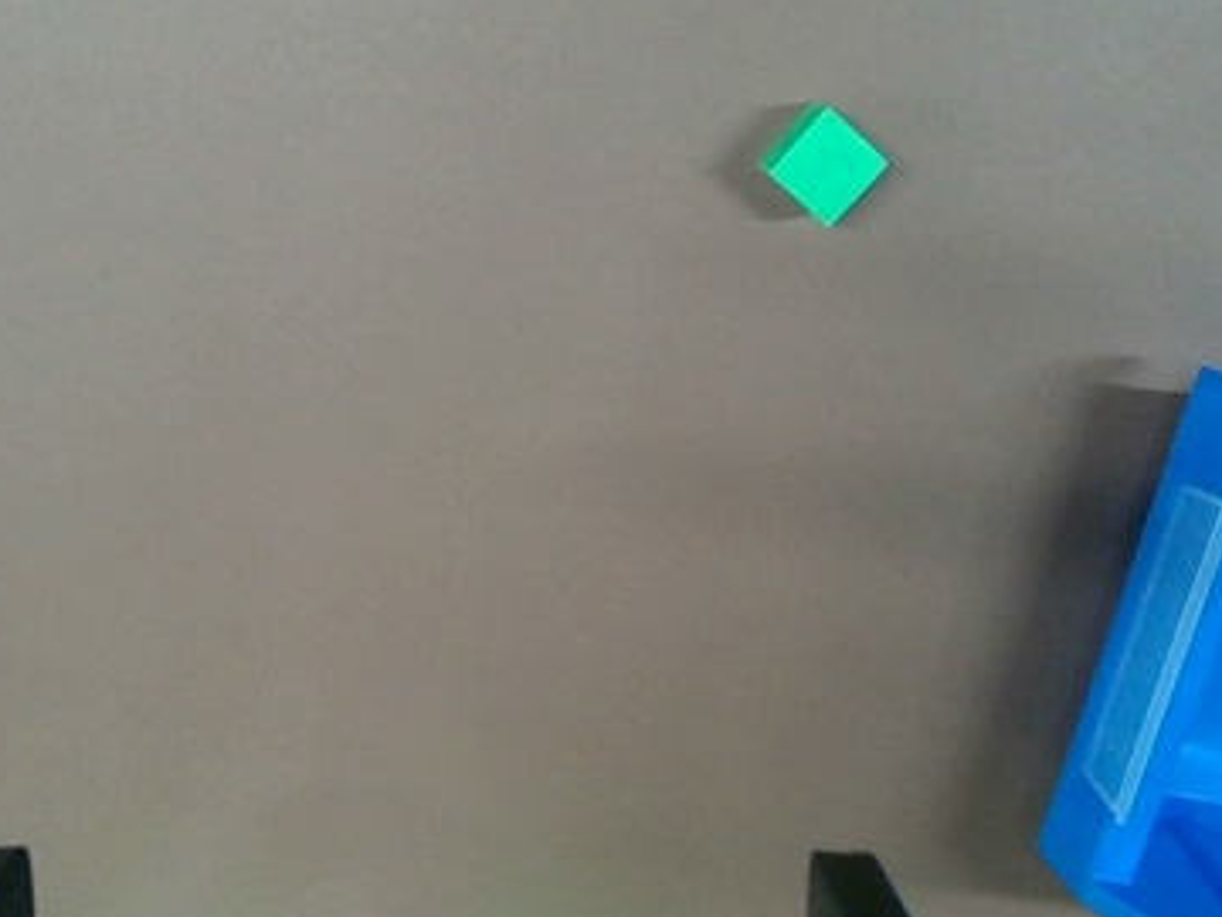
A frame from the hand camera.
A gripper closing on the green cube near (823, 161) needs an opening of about 4.0 cm.
